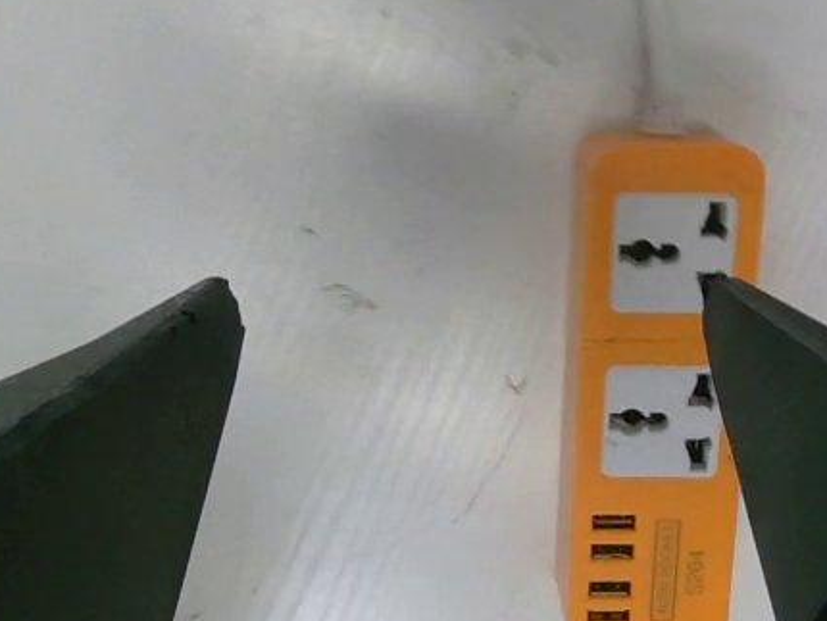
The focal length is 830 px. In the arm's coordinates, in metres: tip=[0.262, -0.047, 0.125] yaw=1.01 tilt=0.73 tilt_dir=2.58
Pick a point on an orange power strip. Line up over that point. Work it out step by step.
Orange power strip: pixel (670, 189)
Going straight down, the gripper lands at: (479, 203)
Offset right in the image ≈ 0.051 m
Offset up in the image ≈ 0.009 m
Image right, in the arm's axes = (cos(yaw), sin(yaw)) = (cos(1.01), sin(1.01)) = (0.532, 0.847)
Image up, in the arm's axes = (-sin(yaw), cos(yaw)) = (-0.847, 0.532)
Move = offset right * image right + offset up * image up = 0.051 * (0.532, 0.847) + 0.009 * (-0.847, 0.532) = (0.020, 0.048) m
Target = tip + move = (0.262, -0.047) + (0.020, 0.048) = (0.282, 0.001) m
Length of the move = sqrt(0.020^2 + 0.048^2) = 0.052 m
Already lined up (within 0.02 m)? 0.052 >= 0.02, so no
